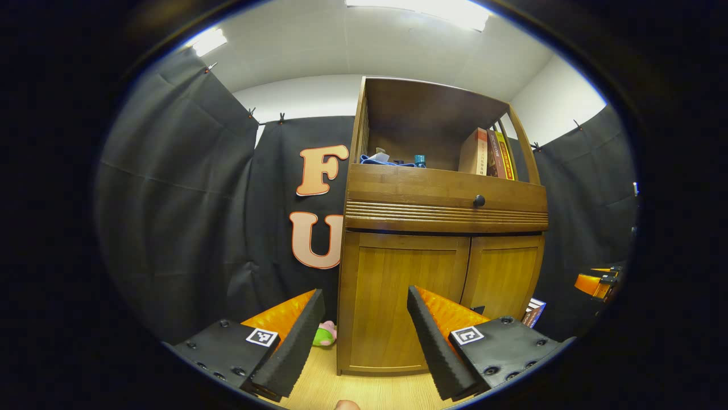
### what depth is the point at (x=282, y=122) at
Approximately 102.7 centimeters.

### Check if the point at (x=388, y=93) is closer to camera than the point at (x=375, y=148).
Yes.

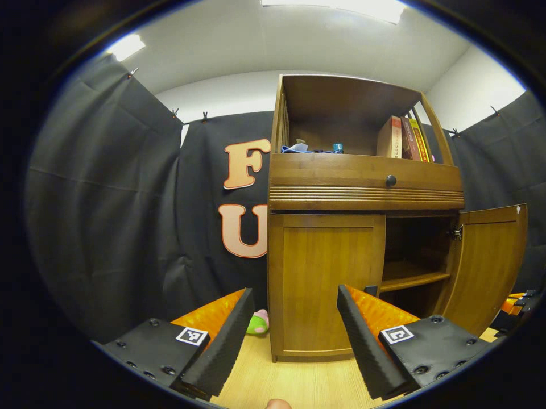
### what depth is the point at (x=443, y=200) at
Approximately 31.6 centimeters.

### Check if the point at (x=269, y=184) is closer to camera than the point at (x=345, y=103).
Yes.

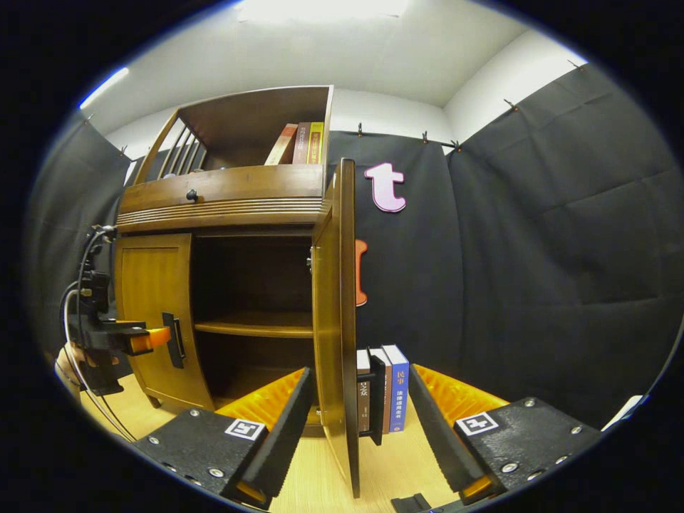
### what depth is the point at (x=285, y=122) at
Approximately 74.1 centimeters.

### Check if the point at (x=400, y=204) is closer to camera than the point at (x=256, y=258).
No.

